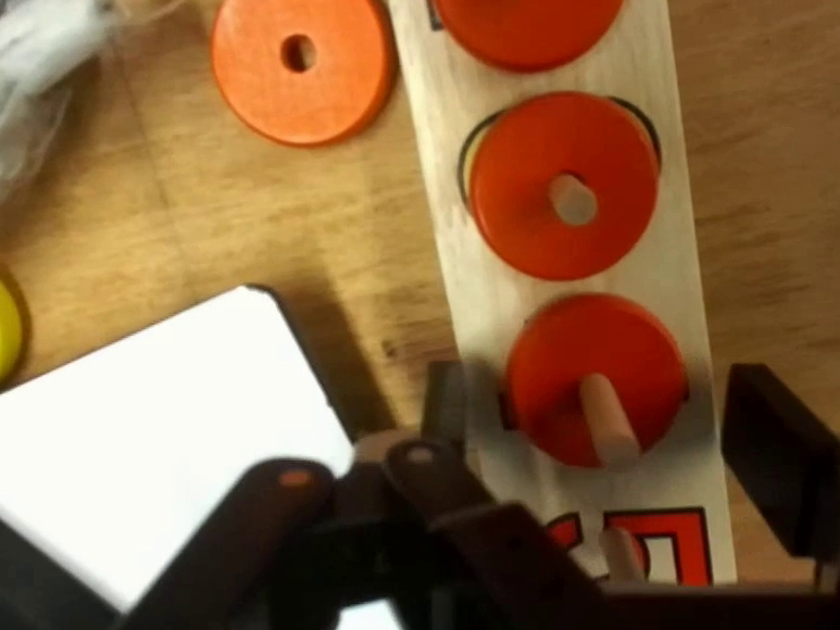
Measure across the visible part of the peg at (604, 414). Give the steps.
True size ≈ 1.7 cm
Edge pixels: (589, 374), (622, 461)
Size in the image = √((622 - 589)² + (461 - 374)²) = 93 px
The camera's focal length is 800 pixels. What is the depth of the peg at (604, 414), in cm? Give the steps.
Distance = focal length · true size / size in the image = 800 · 1.7 / 93 = 14.6 cm
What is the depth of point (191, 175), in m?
0.175
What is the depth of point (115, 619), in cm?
17.3
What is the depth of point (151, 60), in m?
0.170
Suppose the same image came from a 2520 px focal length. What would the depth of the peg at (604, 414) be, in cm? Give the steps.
Distance = focal length · true size / size in the image = 2520 · 1.7 / 93 = 46.1 cm
